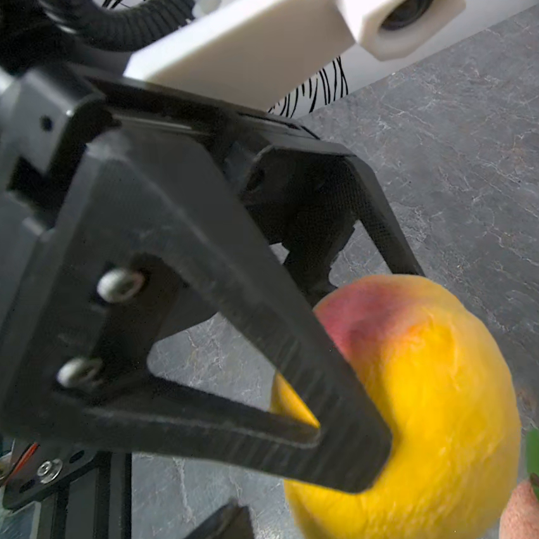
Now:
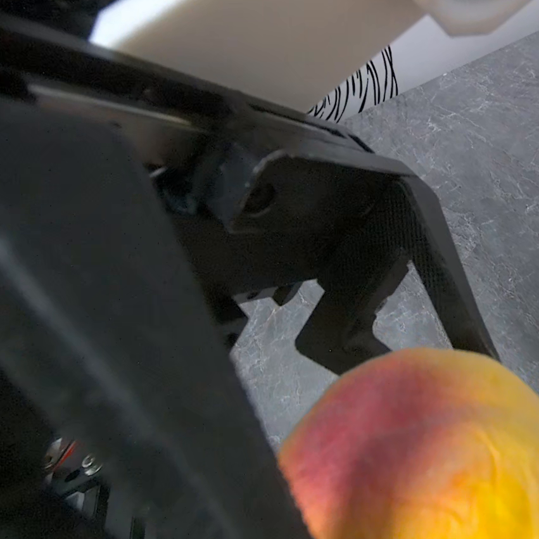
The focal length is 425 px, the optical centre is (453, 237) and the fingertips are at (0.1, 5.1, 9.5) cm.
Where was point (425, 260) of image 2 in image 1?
[369, 218]
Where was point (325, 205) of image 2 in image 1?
[293, 182]
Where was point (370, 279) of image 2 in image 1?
[326, 238]
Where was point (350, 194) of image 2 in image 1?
[310, 173]
